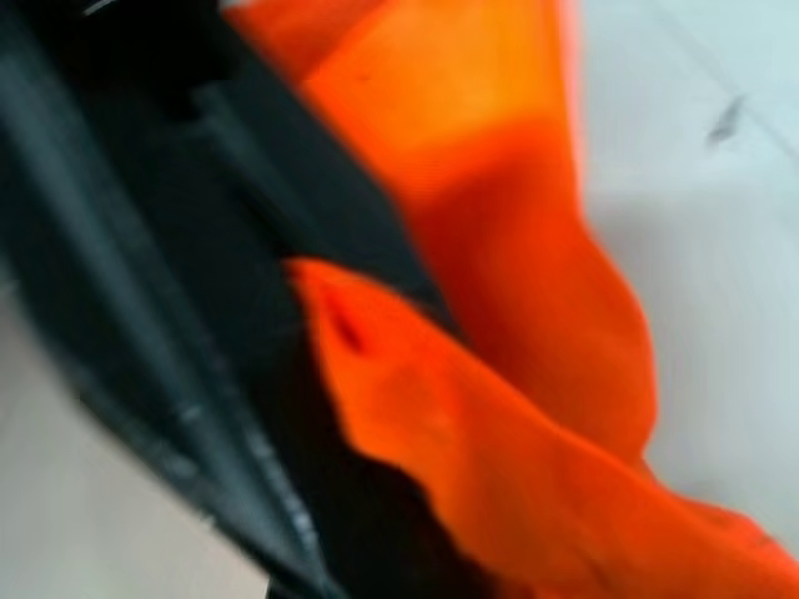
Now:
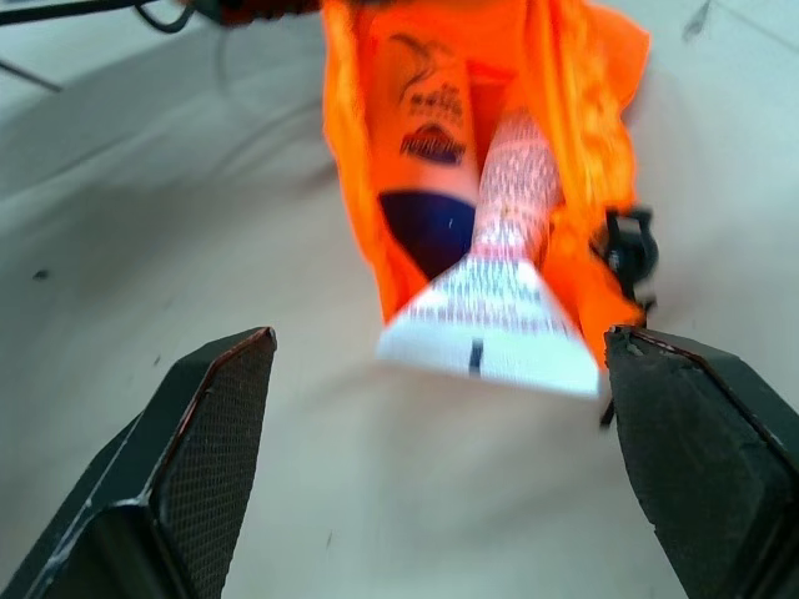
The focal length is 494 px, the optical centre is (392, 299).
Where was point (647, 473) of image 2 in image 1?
on the gripper
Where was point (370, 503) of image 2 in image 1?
out of view
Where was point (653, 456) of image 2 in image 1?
on the gripper
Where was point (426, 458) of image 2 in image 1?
out of view
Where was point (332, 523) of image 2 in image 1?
out of view
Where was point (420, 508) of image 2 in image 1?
out of view
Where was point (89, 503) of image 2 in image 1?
on the gripper
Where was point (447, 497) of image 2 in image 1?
out of view
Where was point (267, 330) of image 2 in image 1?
on the gripper
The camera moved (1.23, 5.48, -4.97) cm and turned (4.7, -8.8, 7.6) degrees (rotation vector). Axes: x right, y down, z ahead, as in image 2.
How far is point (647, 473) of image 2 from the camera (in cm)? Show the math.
Same point in image 1: it moves with the camera, so can't triangulate
Depth by eye ≈ 8.2 cm
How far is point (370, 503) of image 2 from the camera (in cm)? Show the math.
Same point in image 1: out of view, so can't triangulate
Depth by eye ≈ 14.5 cm
